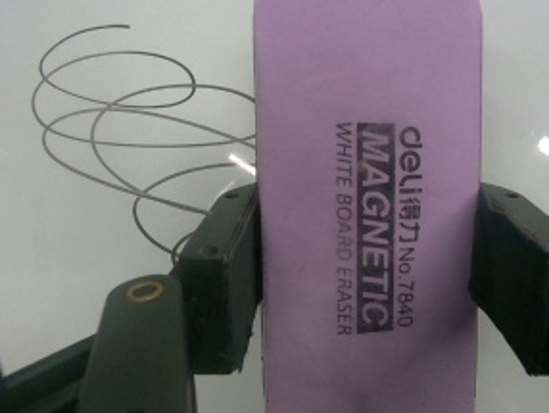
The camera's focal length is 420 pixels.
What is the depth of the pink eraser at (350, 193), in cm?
9.3
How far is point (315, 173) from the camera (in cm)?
9.0
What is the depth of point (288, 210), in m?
0.09
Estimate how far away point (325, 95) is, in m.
0.09
